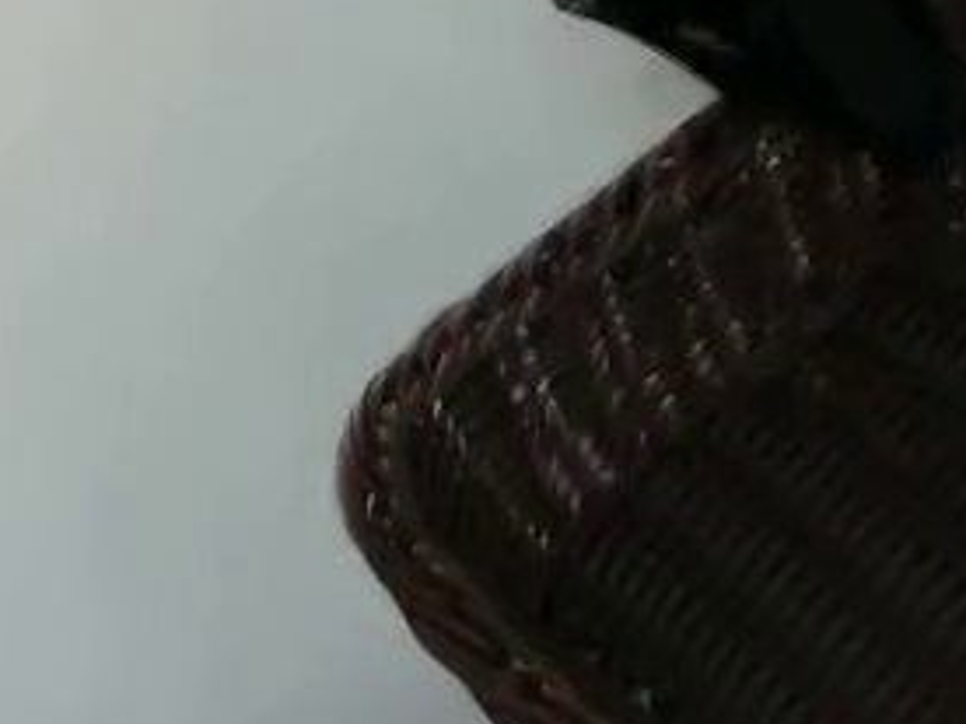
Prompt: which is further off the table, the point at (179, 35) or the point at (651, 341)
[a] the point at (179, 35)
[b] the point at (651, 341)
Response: b

